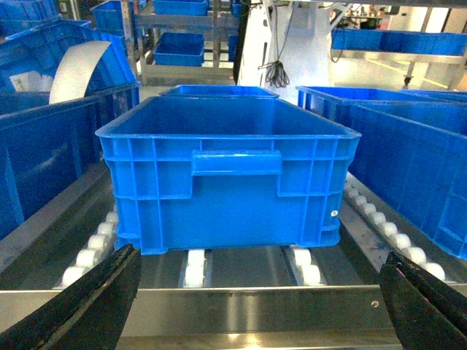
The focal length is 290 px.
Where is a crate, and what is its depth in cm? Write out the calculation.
Position in the image: (233, 189)
Edge pixels: (110, 173), (351, 162)
Span in the image = √((351 − 110)² + (173 − 162)²) = 241 px
Physical span ≈ 29.3 cm
Depth = focal length × physical span ÷ span in the image = 290 × 29.3 ÷ 241 = 35.3 cm
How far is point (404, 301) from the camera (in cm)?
8.7
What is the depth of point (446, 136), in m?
0.407
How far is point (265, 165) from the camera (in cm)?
33.7
